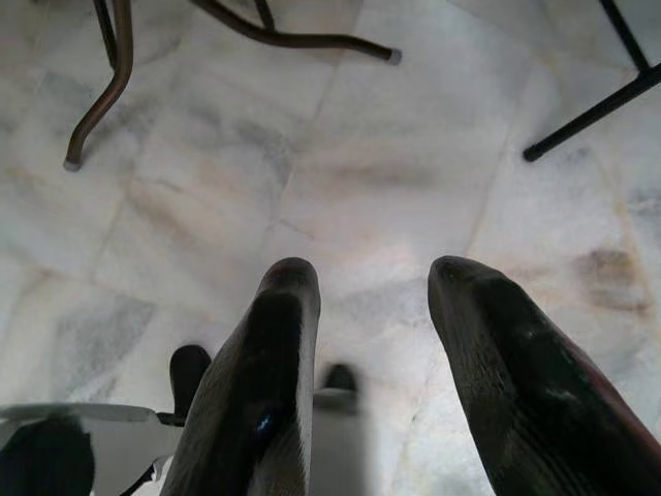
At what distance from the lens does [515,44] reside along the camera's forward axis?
760mm

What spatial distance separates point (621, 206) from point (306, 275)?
2.476ft

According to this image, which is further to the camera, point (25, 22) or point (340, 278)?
point (25, 22)

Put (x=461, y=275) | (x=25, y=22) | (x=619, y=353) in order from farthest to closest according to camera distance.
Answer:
1. (x=25, y=22)
2. (x=619, y=353)
3. (x=461, y=275)

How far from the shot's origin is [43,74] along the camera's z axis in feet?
2.79

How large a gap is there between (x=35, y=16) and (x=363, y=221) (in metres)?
0.84

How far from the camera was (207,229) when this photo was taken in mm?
715

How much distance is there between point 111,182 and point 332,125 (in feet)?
1.36

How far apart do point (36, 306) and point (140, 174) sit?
28.8cm

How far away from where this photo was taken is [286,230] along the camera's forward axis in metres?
0.70

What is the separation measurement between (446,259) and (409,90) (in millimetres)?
707

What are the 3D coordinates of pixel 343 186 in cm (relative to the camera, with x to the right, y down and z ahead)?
(2.5, -10.2, 70.8)

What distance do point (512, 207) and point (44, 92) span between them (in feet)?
3.04

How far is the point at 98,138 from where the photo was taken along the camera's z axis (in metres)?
0.79

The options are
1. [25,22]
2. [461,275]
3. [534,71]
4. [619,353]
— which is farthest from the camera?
[25,22]

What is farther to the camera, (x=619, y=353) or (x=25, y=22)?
(x=25, y=22)

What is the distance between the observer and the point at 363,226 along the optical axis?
2.266 ft

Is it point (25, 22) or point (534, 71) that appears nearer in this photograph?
point (534, 71)

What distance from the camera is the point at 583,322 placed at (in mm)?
641

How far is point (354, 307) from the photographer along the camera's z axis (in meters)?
0.67

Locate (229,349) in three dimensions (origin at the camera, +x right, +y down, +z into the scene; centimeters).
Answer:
(-1.6, 1.6, 6.6)

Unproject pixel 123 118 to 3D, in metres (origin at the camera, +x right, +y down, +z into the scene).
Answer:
(-0.390, -0.244, 0.788)

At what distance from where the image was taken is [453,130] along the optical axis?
714mm
